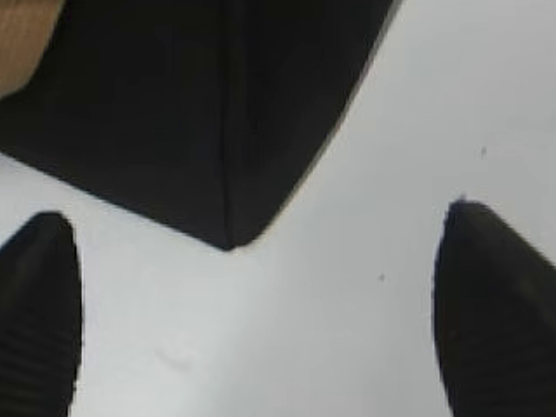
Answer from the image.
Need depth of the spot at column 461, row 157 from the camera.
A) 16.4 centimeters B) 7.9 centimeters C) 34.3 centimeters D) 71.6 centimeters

C

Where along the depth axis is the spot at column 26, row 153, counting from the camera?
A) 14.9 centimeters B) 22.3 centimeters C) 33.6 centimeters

C

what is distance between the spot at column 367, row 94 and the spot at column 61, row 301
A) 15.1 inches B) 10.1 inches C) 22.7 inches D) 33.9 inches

B

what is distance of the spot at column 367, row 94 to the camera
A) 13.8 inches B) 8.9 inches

A

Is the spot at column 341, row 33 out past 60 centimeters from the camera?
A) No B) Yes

A

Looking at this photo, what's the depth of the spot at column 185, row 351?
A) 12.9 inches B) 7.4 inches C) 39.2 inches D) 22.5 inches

A

